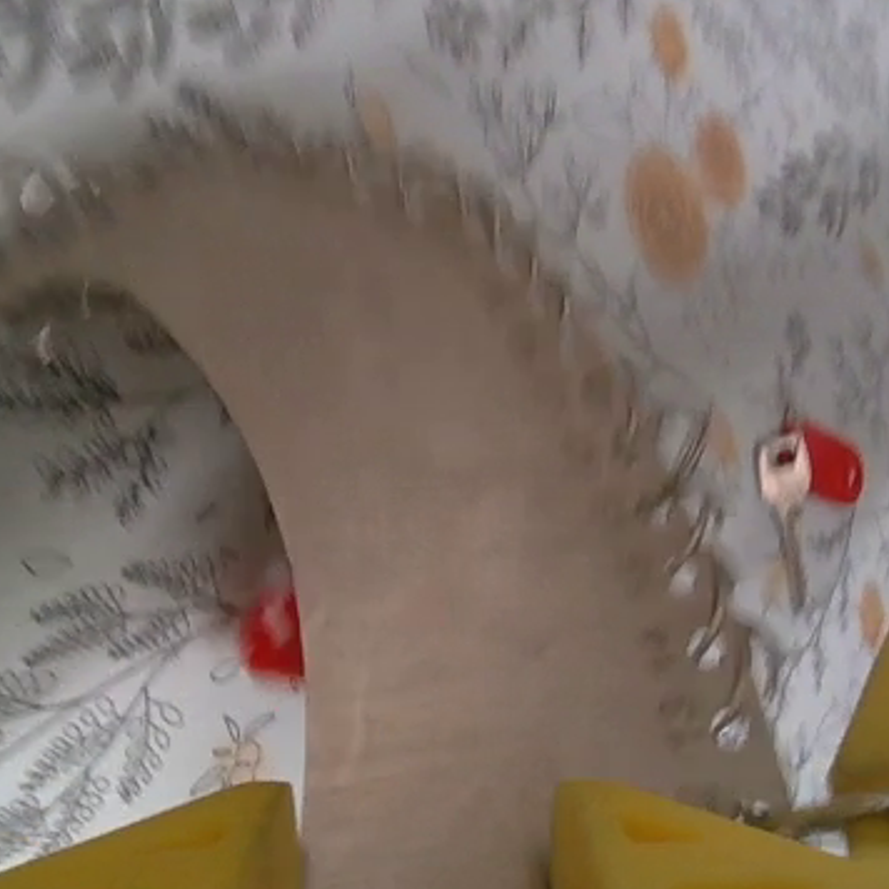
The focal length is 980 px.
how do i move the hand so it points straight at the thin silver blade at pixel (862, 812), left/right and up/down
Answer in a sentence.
Aiming the tool tip at the thin silver blade at pixel (862, 812) without moving forward requires 1.6 inches right and 0.1 inches up.
